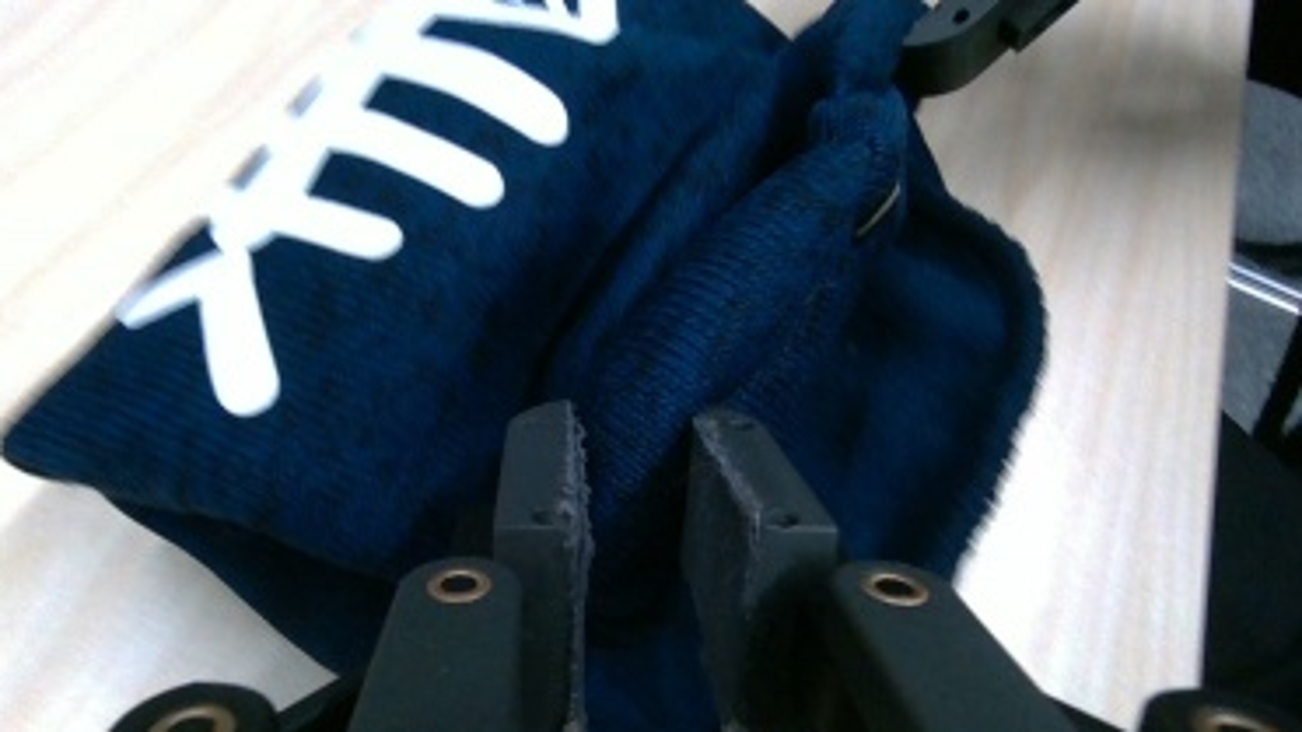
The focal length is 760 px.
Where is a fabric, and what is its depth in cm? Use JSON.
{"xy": [603, 204], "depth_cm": 13.4}
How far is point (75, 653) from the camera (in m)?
0.15
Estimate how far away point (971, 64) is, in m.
0.16
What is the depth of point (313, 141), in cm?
12.9
